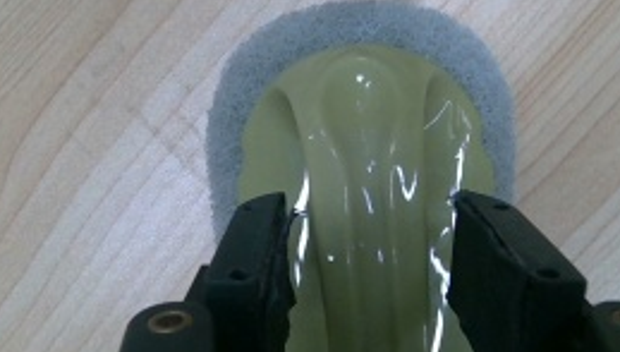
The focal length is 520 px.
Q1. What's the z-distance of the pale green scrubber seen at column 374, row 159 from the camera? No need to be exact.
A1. It's 9 cm away.

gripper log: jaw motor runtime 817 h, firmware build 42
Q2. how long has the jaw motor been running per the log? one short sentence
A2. The jaw motor has run for 817 h.

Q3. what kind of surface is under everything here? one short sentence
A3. It's a light surface with a wood-grain pattern.

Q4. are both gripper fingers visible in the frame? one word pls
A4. Yes

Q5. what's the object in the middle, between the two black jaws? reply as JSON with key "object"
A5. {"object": "green scrubber with a grey scouring pad"}

